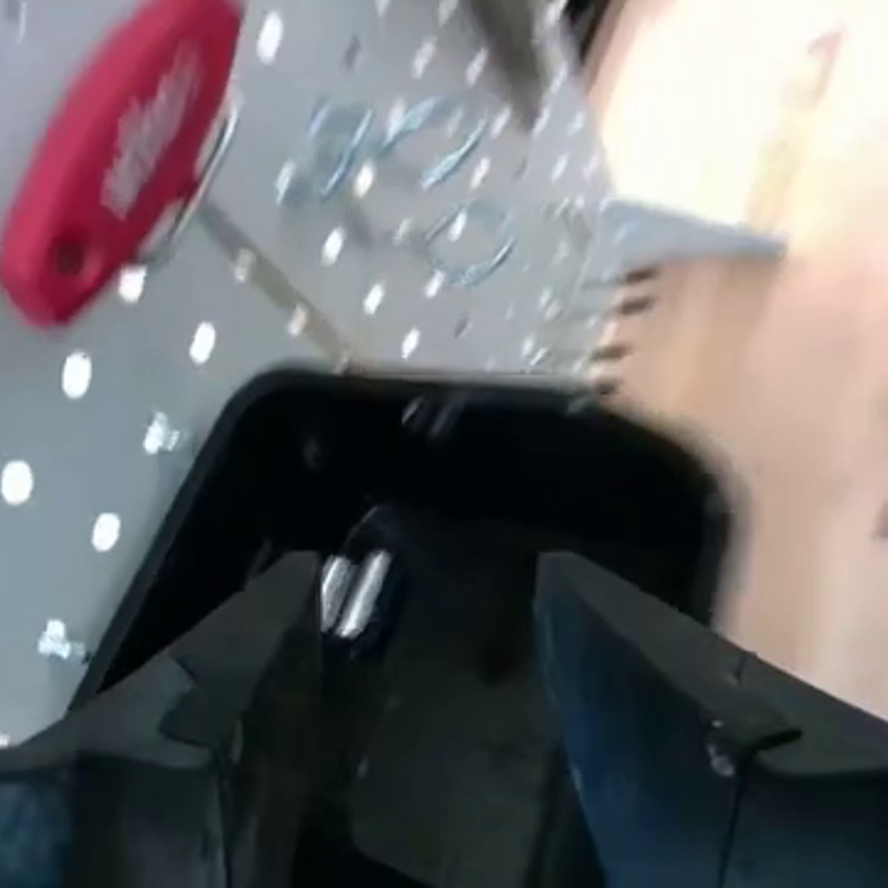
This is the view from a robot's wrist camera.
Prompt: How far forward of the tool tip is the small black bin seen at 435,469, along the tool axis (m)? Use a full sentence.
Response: Looking down the gripper's axis, the fingertips are behind the small black bin seen at 435,469 by 0.079 meters.

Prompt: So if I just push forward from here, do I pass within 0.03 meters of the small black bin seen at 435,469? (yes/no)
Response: yes

